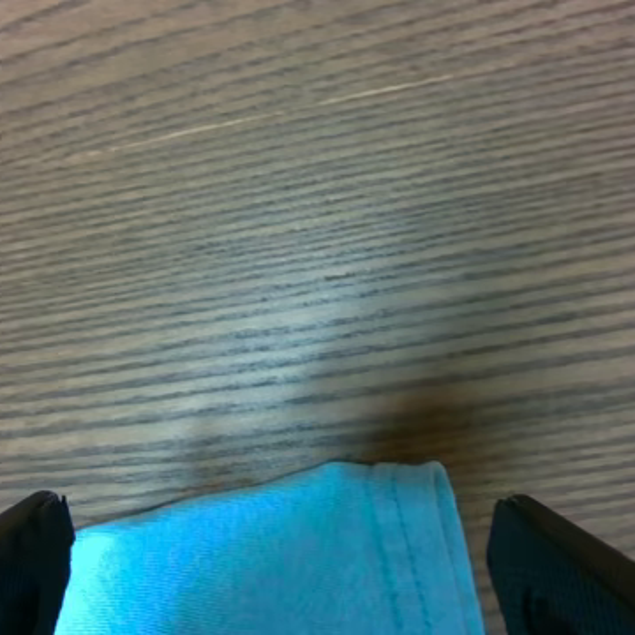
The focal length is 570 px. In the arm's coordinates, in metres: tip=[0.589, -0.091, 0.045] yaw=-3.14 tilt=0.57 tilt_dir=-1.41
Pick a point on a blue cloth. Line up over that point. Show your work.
Blue cloth: at (321, 552)
Where the gripper would land: (298, 482)
Offset right in the picture ≈ 0.006 m
Offset up in the picture ≈ -0.017 m
Picture right, in the arm's axes = (cos(yaw), sin(yaw)) = (cos(-3.14), sin(-3.14)) = (-1.000, -0.002)
Picture up, in the arm's axes = (-sin(yaw), cos(yaw)) = (0.002, -1.000)
Move = offset right * picture right + offset up * picture up = 0.006 * (-1.000, -0.002) + (-0.017) * (0.002, -1.000) = (-0.006, 0.017) m
New position = tip + move = (0.589, -0.091) + (-0.006, 0.017) = (0.583, -0.074) m
Length of the move = sqrt((-0.006)^2 + 0.017^2) = 0.018 m
Lined up already (within 0.02 m)? 0.018 < 0.02, so yes
